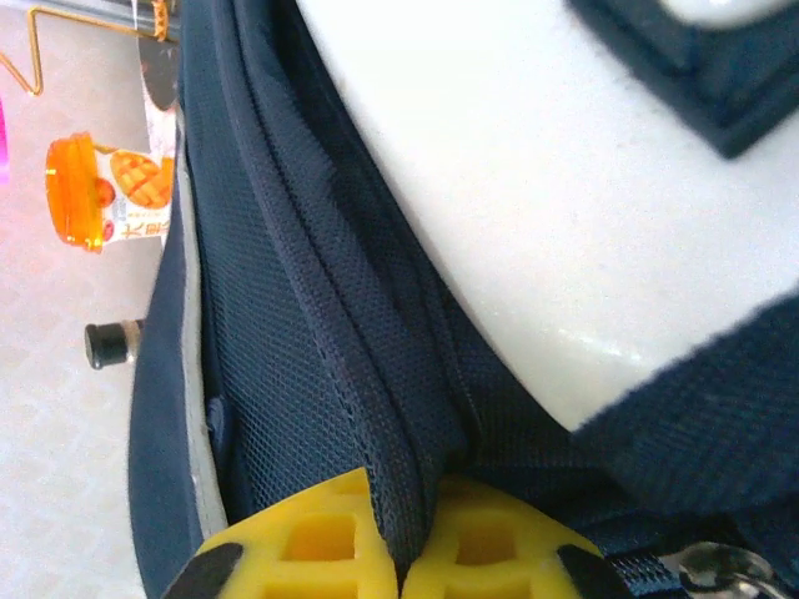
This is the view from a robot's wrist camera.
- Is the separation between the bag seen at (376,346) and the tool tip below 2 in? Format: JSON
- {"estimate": true}
